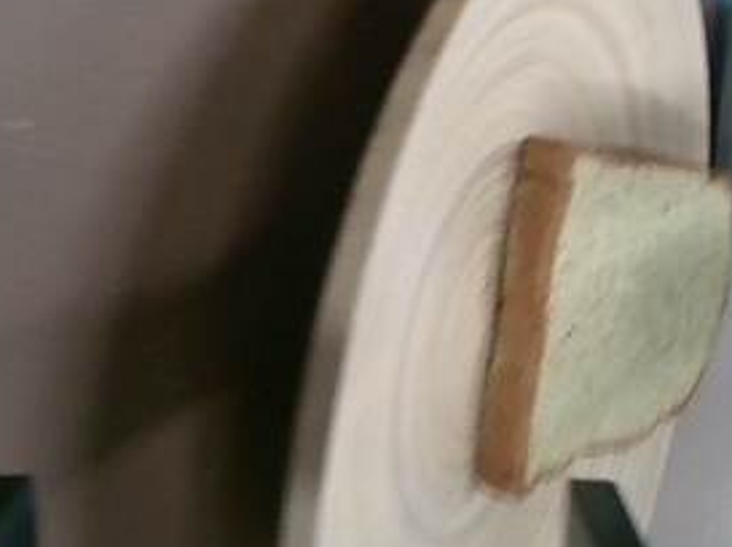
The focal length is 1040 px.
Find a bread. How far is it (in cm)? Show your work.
Pixel: (615, 280)
Endpoints: (590, 452), (632, 155)
Apparent span = sqrt((632 - 590)^2 + (452 - 155)^2) = 300 px
Physical span: about 9.5 cm
Distance from the camera = focal length * physical span / apparent span = 1040 * 9.5 / 300 = 32.9 cm
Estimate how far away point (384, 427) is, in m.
0.239
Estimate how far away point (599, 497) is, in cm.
14.6
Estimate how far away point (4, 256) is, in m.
0.176
